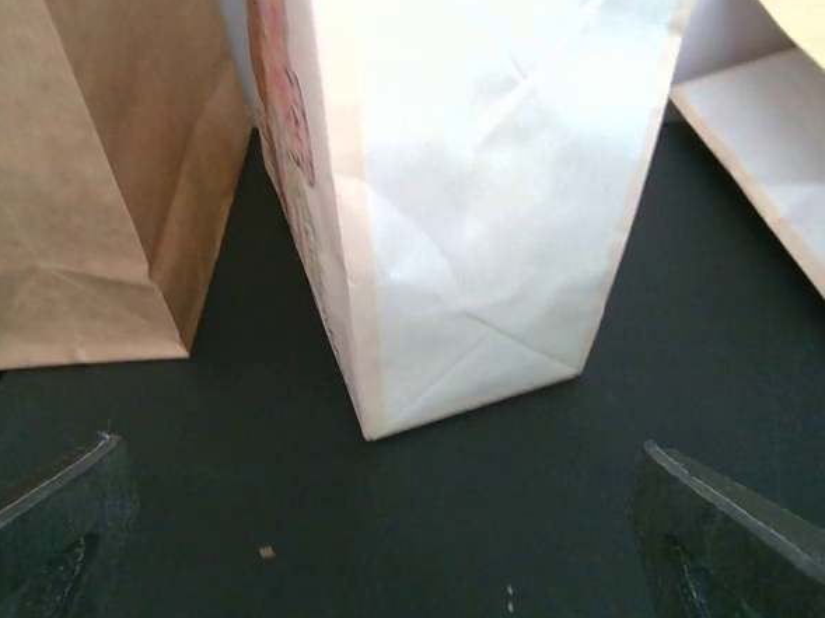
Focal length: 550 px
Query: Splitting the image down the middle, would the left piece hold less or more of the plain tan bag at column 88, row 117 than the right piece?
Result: more
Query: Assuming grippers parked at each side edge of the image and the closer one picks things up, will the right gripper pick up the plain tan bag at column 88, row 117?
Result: no
